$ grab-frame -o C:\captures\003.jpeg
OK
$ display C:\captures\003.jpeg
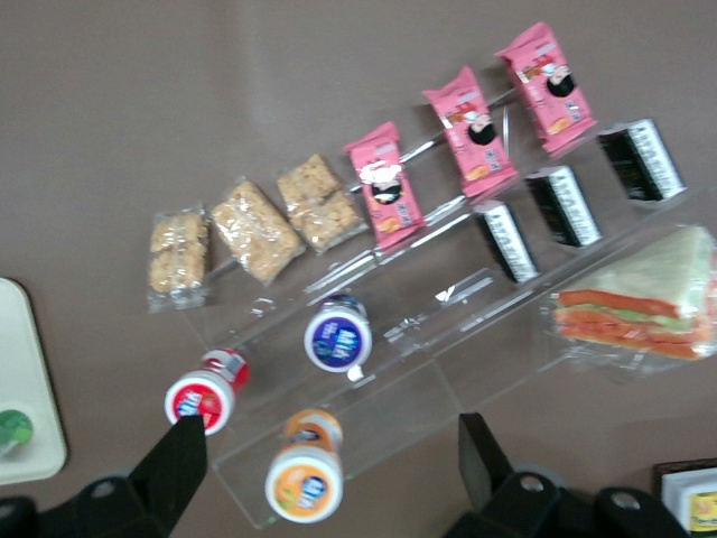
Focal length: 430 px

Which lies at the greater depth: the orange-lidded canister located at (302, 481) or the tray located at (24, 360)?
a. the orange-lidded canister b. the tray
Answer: b. the tray
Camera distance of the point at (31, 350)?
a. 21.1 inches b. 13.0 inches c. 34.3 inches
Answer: a. 21.1 inches
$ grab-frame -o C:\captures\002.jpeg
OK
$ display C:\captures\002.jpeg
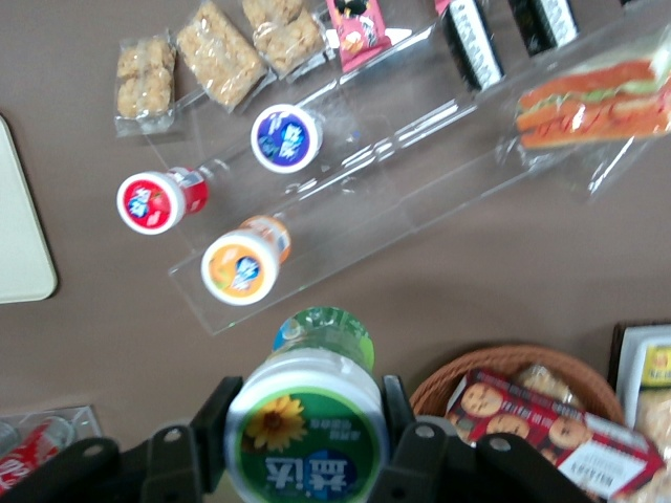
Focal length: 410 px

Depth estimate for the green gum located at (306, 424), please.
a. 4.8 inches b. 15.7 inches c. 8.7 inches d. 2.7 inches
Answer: a. 4.8 inches
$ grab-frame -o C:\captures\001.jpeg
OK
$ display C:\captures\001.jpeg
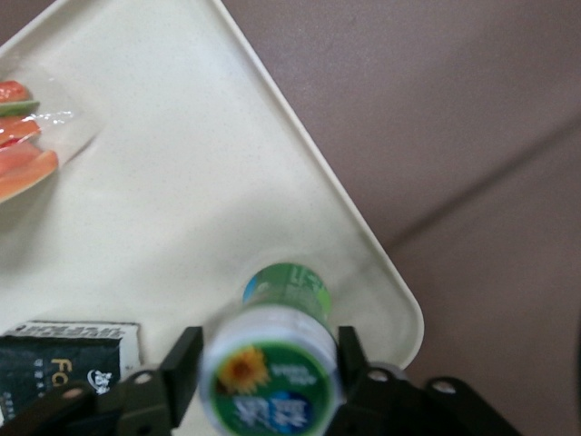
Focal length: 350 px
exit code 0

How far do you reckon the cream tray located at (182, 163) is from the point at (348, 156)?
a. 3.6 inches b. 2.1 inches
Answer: a. 3.6 inches
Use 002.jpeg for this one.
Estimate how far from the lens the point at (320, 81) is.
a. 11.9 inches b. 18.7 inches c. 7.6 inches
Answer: b. 18.7 inches
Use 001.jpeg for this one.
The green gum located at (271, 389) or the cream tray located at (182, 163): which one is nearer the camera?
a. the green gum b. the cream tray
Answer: a. the green gum
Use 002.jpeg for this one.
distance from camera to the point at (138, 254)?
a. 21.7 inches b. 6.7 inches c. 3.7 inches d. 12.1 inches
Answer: a. 21.7 inches
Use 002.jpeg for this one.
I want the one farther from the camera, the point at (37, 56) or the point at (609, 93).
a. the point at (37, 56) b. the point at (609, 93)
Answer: a. the point at (37, 56)
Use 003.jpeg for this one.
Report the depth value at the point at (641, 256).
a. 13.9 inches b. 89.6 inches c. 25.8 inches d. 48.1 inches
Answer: a. 13.9 inches
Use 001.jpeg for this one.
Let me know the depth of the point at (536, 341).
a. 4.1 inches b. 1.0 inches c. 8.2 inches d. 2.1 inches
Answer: c. 8.2 inches
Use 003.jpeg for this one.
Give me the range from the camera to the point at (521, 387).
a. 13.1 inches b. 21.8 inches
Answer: b. 21.8 inches
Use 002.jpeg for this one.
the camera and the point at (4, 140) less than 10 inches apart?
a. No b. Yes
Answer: a. No
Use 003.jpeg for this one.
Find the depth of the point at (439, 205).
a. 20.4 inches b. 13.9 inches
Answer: a. 20.4 inches
